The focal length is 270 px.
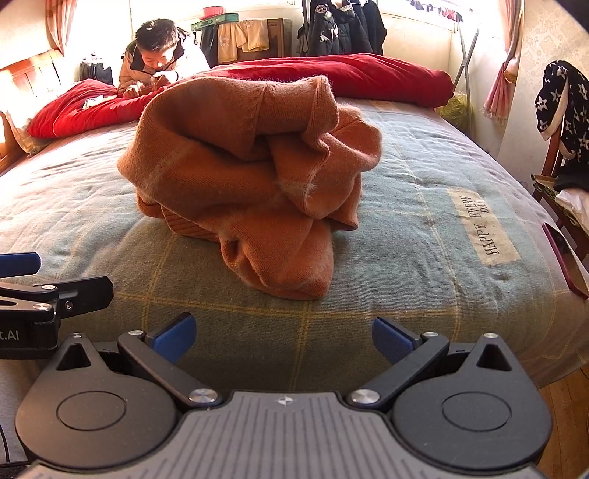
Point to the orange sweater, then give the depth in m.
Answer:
[250,184], 0.219 m

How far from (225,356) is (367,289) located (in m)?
0.16

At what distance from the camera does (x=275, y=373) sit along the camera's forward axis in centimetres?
24.9

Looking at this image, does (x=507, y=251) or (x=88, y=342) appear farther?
(x=507, y=251)

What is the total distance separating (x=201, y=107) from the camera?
183 mm

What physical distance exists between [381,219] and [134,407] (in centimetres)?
33.6

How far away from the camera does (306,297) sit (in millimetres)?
261

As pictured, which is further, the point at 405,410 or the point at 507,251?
the point at 507,251

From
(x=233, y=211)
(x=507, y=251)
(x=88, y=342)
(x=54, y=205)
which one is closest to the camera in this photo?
(x=88, y=342)

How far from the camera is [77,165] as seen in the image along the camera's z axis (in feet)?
1.78

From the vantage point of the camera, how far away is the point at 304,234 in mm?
244

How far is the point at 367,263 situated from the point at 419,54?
8.736 feet

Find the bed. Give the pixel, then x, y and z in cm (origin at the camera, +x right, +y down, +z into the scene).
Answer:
(423, 206), at (19.8, -6.6, 35.1)

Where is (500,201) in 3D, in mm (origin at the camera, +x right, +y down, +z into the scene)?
(386, -91, 371)

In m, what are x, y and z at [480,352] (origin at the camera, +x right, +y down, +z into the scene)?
(0.063, 0.032, 0.067)

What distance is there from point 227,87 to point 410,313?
0.856ft

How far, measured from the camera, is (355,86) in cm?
75.4

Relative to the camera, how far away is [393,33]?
1725 mm

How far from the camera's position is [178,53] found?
0.92 m
